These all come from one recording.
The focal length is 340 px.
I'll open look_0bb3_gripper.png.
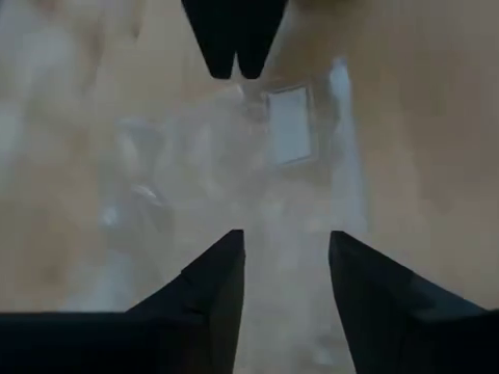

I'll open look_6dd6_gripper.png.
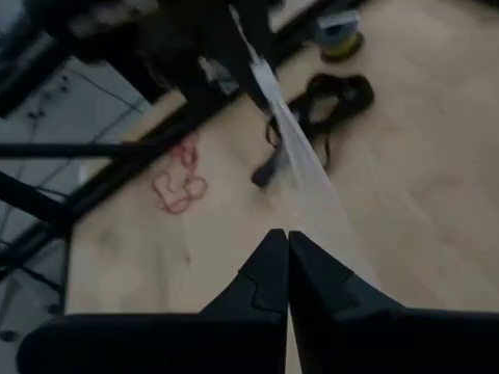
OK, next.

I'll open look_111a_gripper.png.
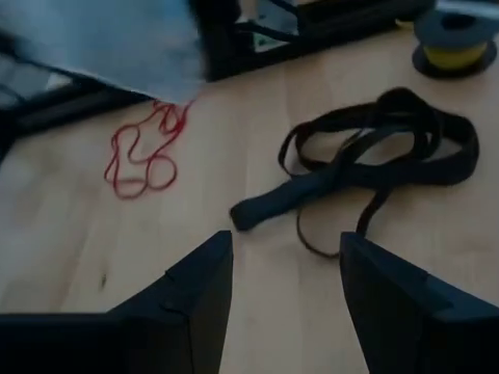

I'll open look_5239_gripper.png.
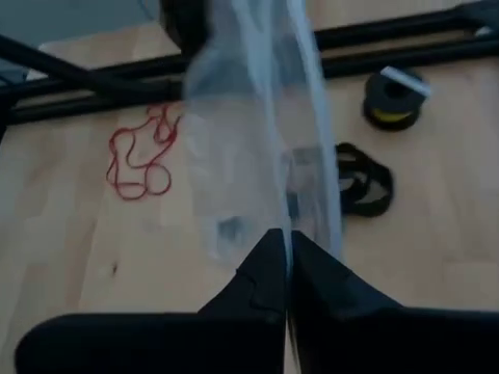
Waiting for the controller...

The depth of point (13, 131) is 537 mm.
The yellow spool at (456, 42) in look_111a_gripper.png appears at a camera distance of 279 mm.
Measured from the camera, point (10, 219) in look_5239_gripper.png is 456 mm away.
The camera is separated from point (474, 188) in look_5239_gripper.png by 347 mm.
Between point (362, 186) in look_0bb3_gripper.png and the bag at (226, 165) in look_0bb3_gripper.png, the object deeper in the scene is the bag at (226, 165) in look_0bb3_gripper.png.
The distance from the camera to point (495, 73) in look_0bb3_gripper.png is 154 mm.
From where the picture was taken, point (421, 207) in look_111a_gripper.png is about 243 mm away.
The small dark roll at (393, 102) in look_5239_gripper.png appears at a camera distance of 379 mm.
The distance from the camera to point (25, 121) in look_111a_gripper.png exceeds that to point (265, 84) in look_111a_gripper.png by 119 mm.
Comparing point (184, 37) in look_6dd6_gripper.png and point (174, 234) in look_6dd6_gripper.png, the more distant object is point (174, 234) in look_6dd6_gripper.png.
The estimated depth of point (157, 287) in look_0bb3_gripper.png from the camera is 186 mm.
